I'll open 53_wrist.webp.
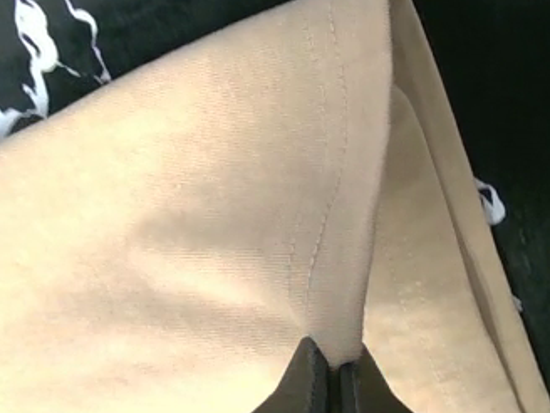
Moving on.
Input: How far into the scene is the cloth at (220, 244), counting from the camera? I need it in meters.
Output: The camera is separated from the cloth at (220, 244) by 0.19 m.
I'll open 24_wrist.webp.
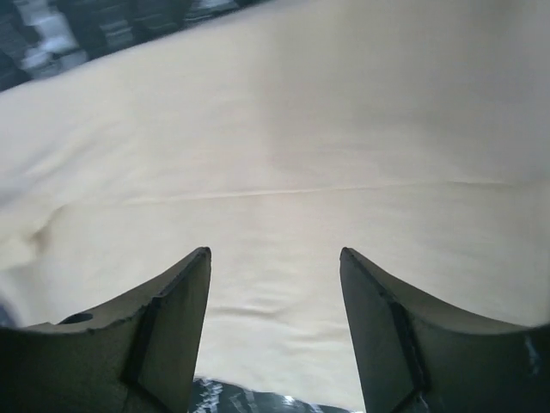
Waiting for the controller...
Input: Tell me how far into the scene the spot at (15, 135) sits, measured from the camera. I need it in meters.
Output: Looking through the camera, the spot at (15, 135) is about 0.31 m away.
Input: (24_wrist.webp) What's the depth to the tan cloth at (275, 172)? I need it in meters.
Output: The picture puts the tan cloth at (275, 172) at a depth of 0.23 m.
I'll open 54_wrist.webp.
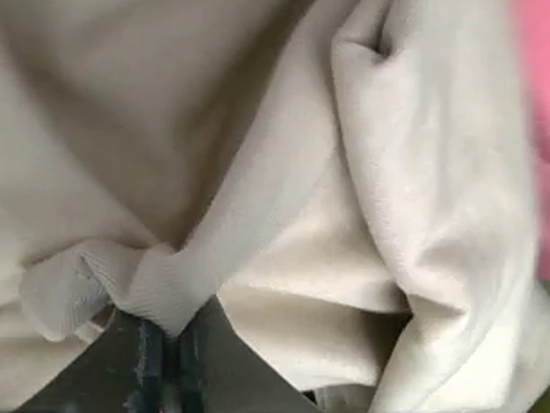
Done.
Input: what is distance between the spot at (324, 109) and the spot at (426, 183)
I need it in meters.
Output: Going straight from the spot at (324, 109) to the spot at (426, 183) covers 0.03 m.
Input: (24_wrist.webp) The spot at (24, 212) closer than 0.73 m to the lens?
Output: Yep.
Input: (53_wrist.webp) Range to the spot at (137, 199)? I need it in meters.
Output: The spot at (137, 199) is at a depth of 0.20 m.
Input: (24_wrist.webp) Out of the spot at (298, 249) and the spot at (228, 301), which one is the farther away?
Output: Between the spot at (298, 249) and the spot at (228, 301), the one lying at greater depth is the spot at (228, 301).
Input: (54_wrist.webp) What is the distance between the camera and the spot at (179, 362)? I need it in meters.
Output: In camera coordinates, the spot at (179, 362) has a depth of 0.10 m.
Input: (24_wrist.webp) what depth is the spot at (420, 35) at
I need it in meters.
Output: The spot at (420, 35) has a depth from the camera of 0.17 m.
